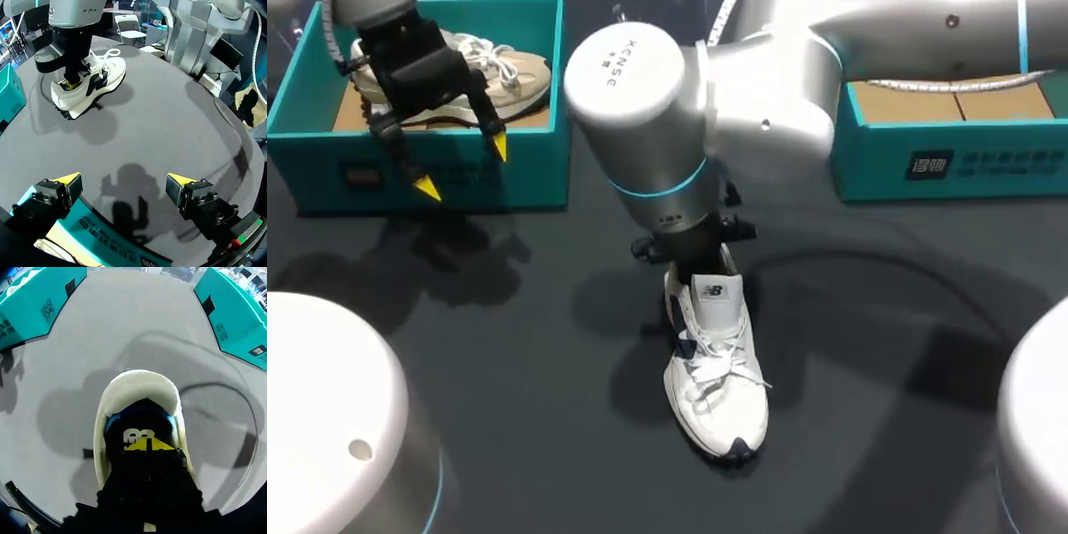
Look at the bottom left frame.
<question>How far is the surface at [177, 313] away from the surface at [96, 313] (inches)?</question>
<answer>7.4 inches</answer>
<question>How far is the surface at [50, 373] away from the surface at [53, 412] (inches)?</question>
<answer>2.6 inches</answer>
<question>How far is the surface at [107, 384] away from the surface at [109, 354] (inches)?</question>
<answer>2.0 inches</answer>
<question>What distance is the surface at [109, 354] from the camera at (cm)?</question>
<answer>18.1 centimetres</answer>
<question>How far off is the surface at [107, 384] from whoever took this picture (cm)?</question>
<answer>17.5 centimetres</answer>
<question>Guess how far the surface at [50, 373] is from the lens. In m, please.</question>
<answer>0.166 metres</answer>
